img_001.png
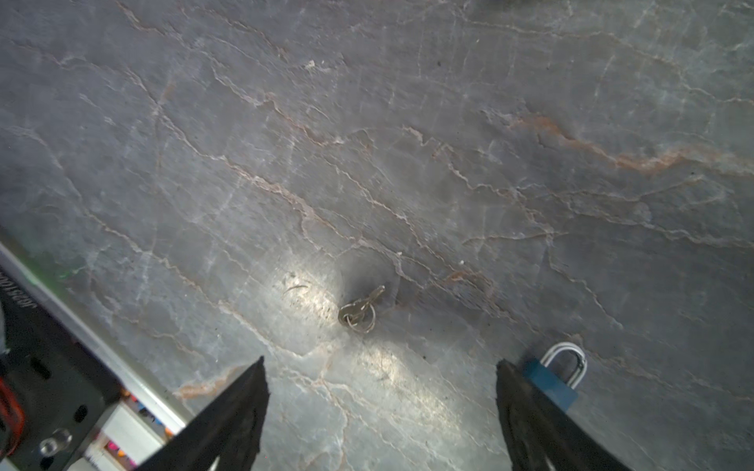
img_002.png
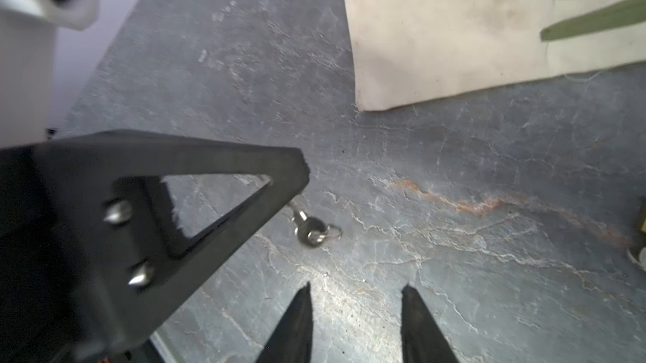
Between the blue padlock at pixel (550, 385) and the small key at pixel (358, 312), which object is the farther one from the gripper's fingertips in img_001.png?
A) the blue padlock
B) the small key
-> A
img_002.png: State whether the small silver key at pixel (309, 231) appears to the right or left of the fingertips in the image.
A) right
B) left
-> B
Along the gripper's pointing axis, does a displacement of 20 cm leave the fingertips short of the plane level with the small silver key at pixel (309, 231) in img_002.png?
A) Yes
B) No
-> B
